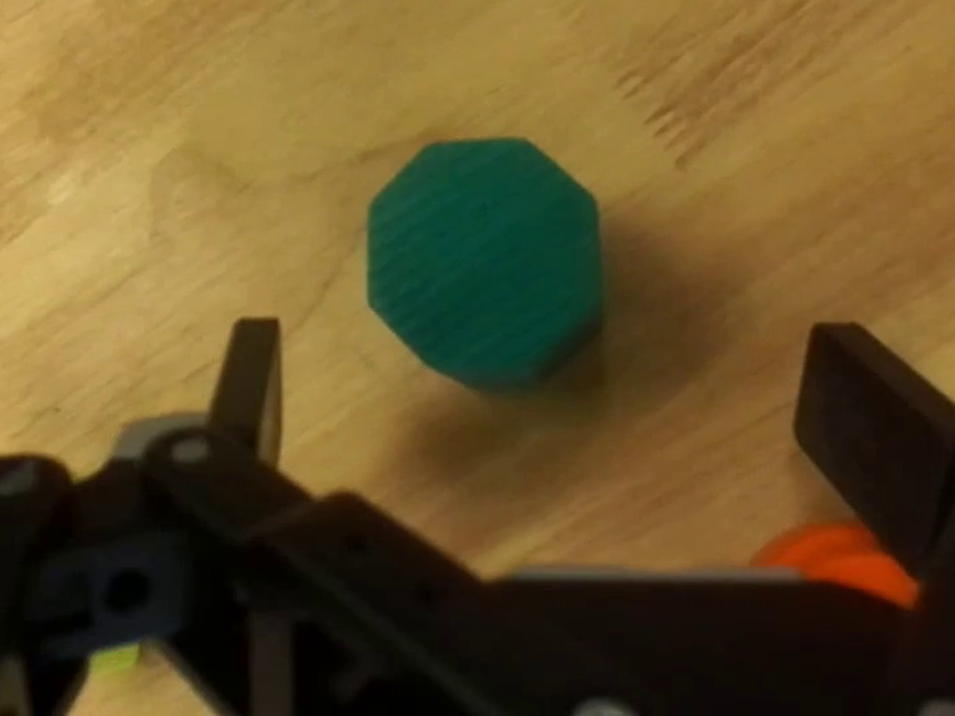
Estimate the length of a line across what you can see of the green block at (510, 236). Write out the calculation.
Real size ≈ 4.0 cm
Opposite edges: (407, 346), (570, 174)
Apparent size = √((570 − 407)² + (346 − 174)²) = 237 px
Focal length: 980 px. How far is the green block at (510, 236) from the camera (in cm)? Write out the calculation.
Depth = focal length × real size / apparent size = 980 × 4.0 / 237 = 16.5 cm
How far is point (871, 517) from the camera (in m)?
0.138
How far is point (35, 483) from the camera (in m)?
0.106
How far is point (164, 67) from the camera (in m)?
0.221
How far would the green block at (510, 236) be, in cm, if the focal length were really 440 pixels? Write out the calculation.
Depth = focal length × real size / apparent size = 440 × 4.0 / 237 = 7.4 cm
